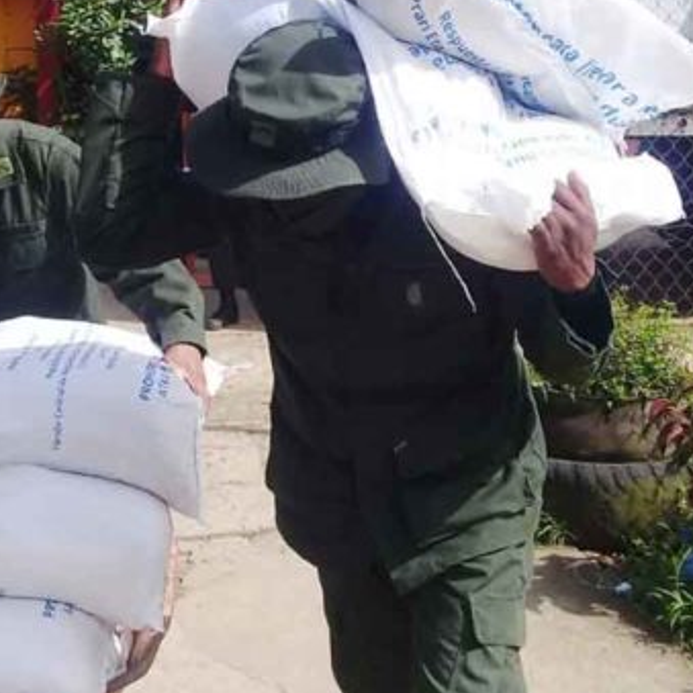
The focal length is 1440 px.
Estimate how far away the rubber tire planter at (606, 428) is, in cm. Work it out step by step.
Edge pixels: (543, 426), (658, 434)
Actual size: about 36.6 cm
Apparent size = sqrt((658 - 543)^2 + (434 - 426)^2) = 115 px
Depth = focal length * actual size / apparent size = 1440 * 36.6 / 115 = 458.3 cm
